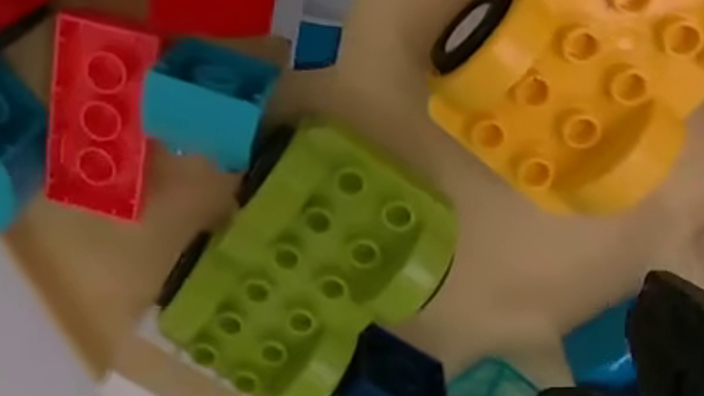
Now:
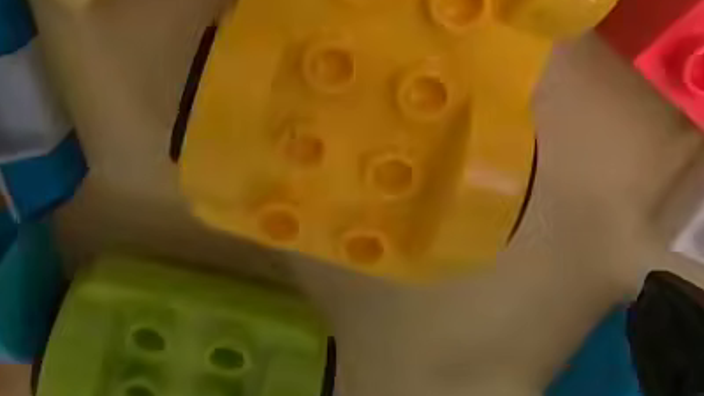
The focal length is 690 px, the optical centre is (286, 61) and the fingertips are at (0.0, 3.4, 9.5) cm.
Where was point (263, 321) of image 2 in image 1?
[431, 200]
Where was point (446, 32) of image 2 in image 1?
[663, 53]
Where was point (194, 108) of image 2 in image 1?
[490, 37]
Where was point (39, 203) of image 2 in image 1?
[310, 59]
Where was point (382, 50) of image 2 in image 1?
[620, 48]
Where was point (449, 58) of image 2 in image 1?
[656, 70]
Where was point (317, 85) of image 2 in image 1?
[567, 54]
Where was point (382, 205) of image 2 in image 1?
[562, 148]
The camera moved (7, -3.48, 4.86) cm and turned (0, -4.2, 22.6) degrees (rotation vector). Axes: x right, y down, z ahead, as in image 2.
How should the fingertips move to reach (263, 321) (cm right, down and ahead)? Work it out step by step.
Match in image 1: (431, 200)
Lens distortion: small
With the camera's turn undone = (431, 200) rotated by (0, 4.2, -22.6) degrees = (527, 125)
Shift in x = 527 - 263 = 264 px
Pixels from centre = 527 - 286 = 241 px
Depth = (focal length · move right - pixels from centre · move ahead) / shift = (690 · 7 - 241 · 4.86) / 264 = (4830 - 1171.26) / 264 = 3658.74 / 264 = 13.9 cm
Right of the camera = (x - centre x) · depth / focal length = (263 - 286) · 13.9 / 690 = -0.5 cm
Down from the camera = (y - centre y) · depth / focal length = (321 - 61) · 13.9 / 690 = 5.2 cm
From the fingertips = (right, down, depth) - fingertips = (-0.5, 5.2, 13.9) - (0.0, 3.4, 9.5) = (-0.5, 1.8, 4.4) cm
Between the fingers? no
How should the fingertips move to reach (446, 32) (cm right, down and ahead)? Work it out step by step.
Match in image 1: (663, 53)
Lens distortion: small
With the camera's turn undone = (663, 53) rotated by (0, 4.2, -22.6) degrees = (696, -108)
Shift in x = 696 - 446 = 250 px
Pixels from centre = 696 - 286 = 410 px
Depth = (focal length · move right - pixels from centre · move ahead) / shift = (690 · 7 - 410 · 4.86) / 250 = (4830 - 1992.6) / 250 = 2837.4 / 250 = 11.3 cm
Right of the camera = (x - centre x) · depth / focal length = (446 - 286) · 11.3 / 690 = 2.6 cm
Down from the camera = (y - centre y) · depth / focal length = (32 - 61) · 11.3 / 690 = -0.5 cm
From the fingertips = (right, down, depth) - fingertips = (2.6, -0.5, 11.3) - (0.0, 3.4, 9.5) = (2.6, -3.9, 1.8) cm
Between the fingers? no
